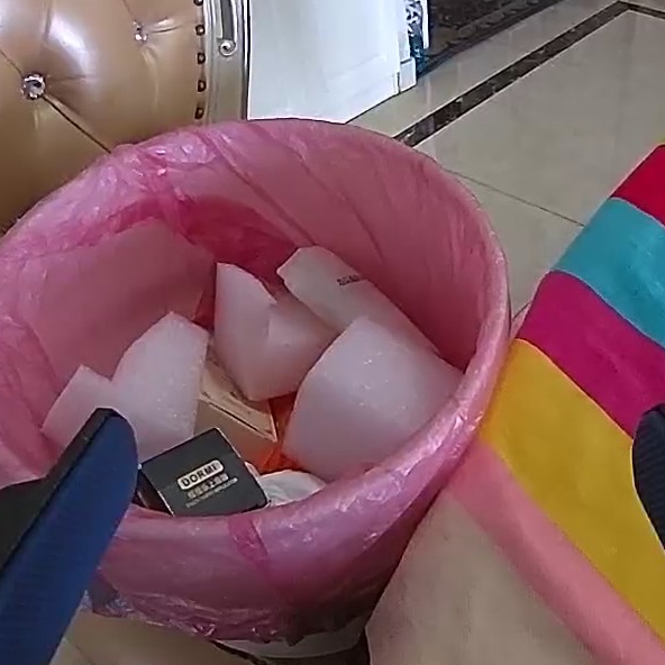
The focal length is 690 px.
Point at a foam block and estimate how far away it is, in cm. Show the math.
Location: (371, 388)
Opposite edges: (311, 472), (411, 344)
Size in the image = √((411 - 311)² + (472 - 344)²) = 162 px
True size ≈ 7.4 cm
Depth = focal length × true size / size in the image = 690 × 7.4 / 162 = 31.5 cm
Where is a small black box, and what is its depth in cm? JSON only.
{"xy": [197, 479], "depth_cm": 24.8}
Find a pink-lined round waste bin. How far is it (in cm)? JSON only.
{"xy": [246, 190], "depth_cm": 38.4}
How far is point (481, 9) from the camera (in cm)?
270.3
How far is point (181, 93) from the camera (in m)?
0.66
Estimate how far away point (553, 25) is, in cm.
256.5
